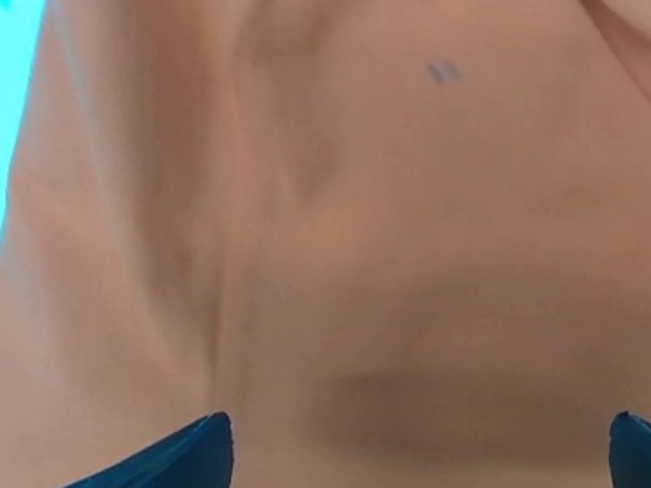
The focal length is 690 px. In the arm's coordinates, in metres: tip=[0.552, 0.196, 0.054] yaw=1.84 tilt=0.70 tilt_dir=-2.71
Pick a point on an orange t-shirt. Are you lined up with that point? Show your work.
Orange t-shirt: pixel (417, 193)
Going straight down, the gripper lands at: (436, 389)
Offset right in the picture ≈ -0.005 m
Offset up in the picture ≈ 0.050 m
Picture right, in the arm's axes = (cos(yaw), sin(yaw)) = (cos(1.84), sin(1.84)) = (-0.266, 0.964)
Picture up, in the arm's axes = (-sin(yaw), cos(yaw)) = (-0.964, -0.266)
Move = offset right × picture right + offset up × picture up = -0.005 × (-0.266, 0.964) + 0.050 × (-0.964, -0.266) = (-0.047, -0.018) m
Target = tip + move = (0.552, 0.196) + (-0.047, -0.018) = (0.505, 0.178) m
Length of the move = √((-0.047)² + (-0.018)²) = 0.050 m
Lined up (within 0.02 m)? 0.050 ≥ 0.02, so no
